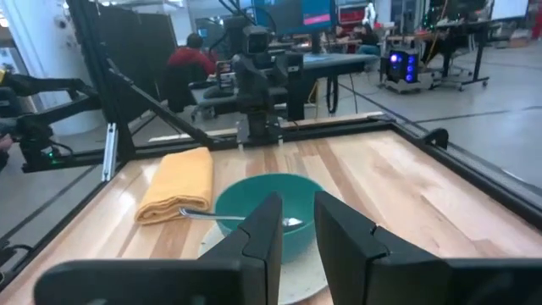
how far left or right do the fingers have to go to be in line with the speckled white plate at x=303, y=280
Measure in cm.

Right by 2.7 centimeters

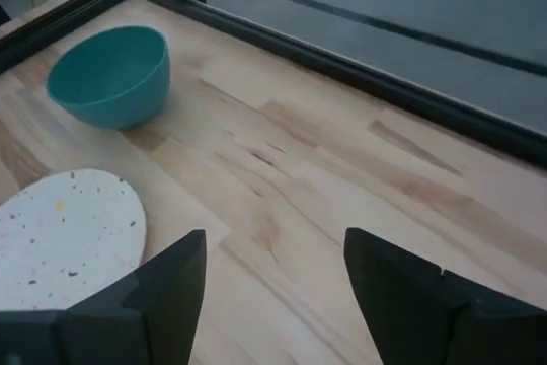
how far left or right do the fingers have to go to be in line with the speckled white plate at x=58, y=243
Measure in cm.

Left by 20.2 centimeters

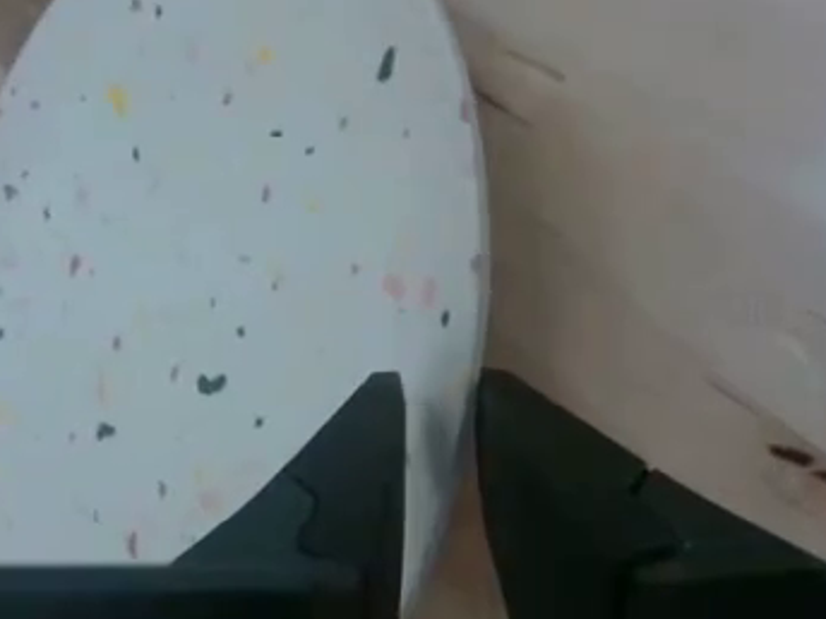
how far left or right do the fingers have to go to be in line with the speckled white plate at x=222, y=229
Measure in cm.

Left by 4.1 centimeters

